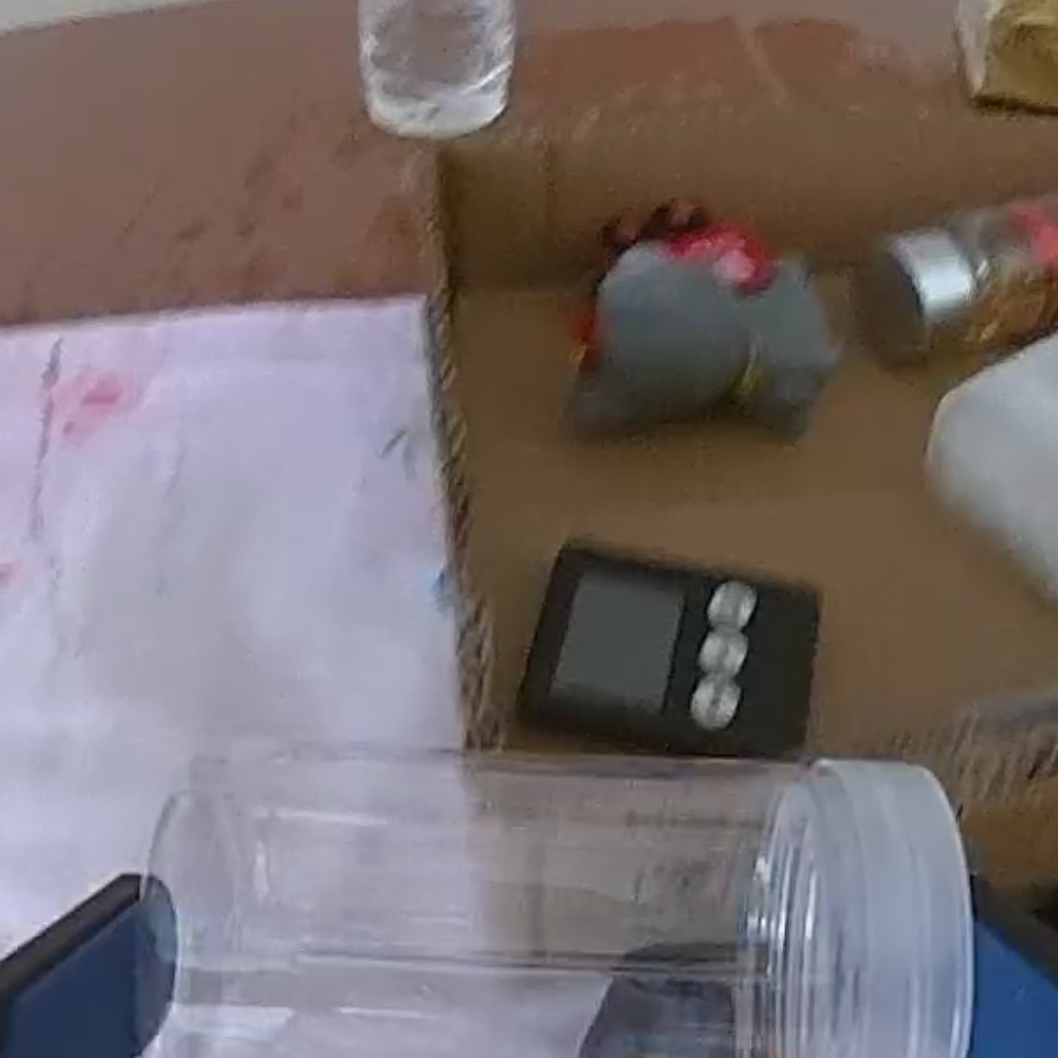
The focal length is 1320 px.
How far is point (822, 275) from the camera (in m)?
0.443
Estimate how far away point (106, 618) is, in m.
0.350
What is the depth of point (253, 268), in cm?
46.7
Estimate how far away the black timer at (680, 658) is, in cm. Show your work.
True size ≈ 6.8 cm
Endpoints: (535, 632), (809, 682)
Size in the image = √((809 − 535)² + (682 − 632)²) = 279 px
Depth = focal length × true size / size in the image = 1320 × 6.8 / 279 = 32.2 cm
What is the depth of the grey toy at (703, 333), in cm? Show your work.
True size ≈ 4.6 cm
Endpoints: (703, 414), (704, 254)
Size in the image = √((704 − 703)² + (414 − 254)²) = 160 px
Depth = focal length × true size / size in the image = 1320 × 4.6 / 160 = 37.9 cm
